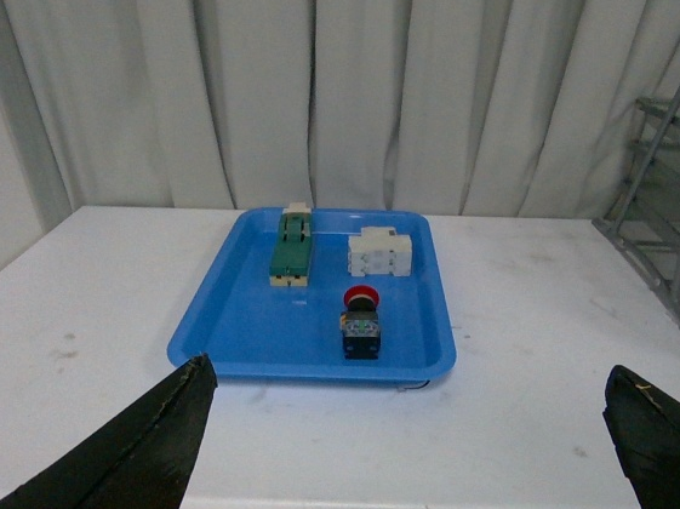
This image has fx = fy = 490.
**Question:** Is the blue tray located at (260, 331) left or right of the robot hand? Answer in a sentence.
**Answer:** The lateral correction needed for the blue tray is to the left.

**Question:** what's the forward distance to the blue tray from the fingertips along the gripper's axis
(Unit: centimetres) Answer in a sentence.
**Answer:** Along the gripper's pointing direction, the blue tray lies ahead of the fingertips by 32.1cm.

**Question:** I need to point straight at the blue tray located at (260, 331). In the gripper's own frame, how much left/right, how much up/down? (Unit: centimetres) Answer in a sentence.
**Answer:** The alignment correction needed for the blue tray located at (260, 331) in the end effector's frame is 11.0cm to the left and 24.7cm down.

